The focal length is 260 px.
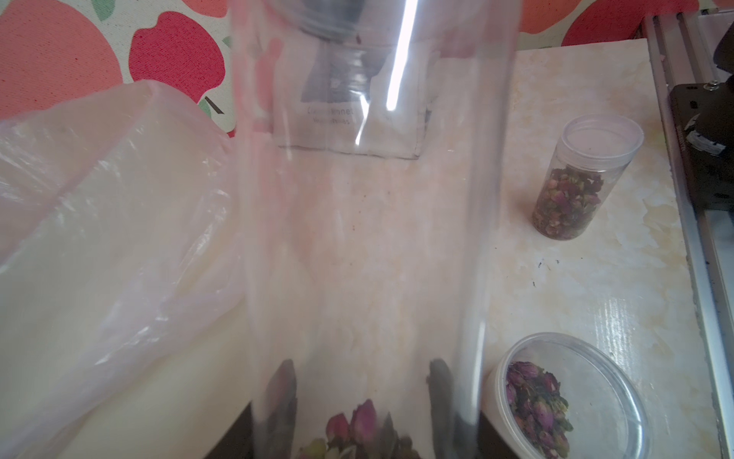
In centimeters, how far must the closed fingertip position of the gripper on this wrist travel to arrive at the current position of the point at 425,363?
18.8

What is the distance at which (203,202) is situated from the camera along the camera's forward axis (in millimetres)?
144

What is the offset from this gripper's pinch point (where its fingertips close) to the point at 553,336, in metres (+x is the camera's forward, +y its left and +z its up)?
(0.056, -0.113, -0.011)

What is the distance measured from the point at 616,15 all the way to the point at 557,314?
22.39 inches

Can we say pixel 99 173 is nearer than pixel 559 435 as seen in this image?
Yes

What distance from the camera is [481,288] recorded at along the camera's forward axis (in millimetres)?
293

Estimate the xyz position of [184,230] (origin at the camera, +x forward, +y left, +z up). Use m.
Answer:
(0.131, 0.090, -0.002)

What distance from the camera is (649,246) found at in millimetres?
270

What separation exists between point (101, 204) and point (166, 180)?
1.20 inches

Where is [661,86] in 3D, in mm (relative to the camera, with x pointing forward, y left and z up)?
(376, -440, 191)

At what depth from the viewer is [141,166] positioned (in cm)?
12.2

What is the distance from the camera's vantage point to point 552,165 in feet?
0.841

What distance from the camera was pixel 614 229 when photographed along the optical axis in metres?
0.288

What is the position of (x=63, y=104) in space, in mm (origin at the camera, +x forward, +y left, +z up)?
(196, 228, 86)

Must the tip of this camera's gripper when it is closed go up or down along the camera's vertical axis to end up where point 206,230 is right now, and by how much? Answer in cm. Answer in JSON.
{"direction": "up", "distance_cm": 4.8}

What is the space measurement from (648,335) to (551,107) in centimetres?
32.7

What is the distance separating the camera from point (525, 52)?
1.668 ft

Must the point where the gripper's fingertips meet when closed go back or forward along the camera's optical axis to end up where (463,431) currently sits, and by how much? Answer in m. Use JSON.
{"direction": "back", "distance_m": 0.031}

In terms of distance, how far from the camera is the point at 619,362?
9.02 inches

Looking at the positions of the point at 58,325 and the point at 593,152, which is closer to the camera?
the point at 58,325

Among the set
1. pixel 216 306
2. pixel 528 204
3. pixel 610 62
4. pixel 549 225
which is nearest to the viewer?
pixel 216 306

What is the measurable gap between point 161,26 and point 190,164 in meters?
0.510

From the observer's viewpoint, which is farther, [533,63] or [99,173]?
[533,63]

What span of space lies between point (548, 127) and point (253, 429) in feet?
1.615

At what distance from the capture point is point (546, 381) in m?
0.206

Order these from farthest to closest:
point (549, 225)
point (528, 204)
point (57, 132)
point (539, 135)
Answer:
point (539, 135), point (528, 204), point (549, 225), point (57, 132)

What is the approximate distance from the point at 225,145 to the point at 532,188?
14.30 inches
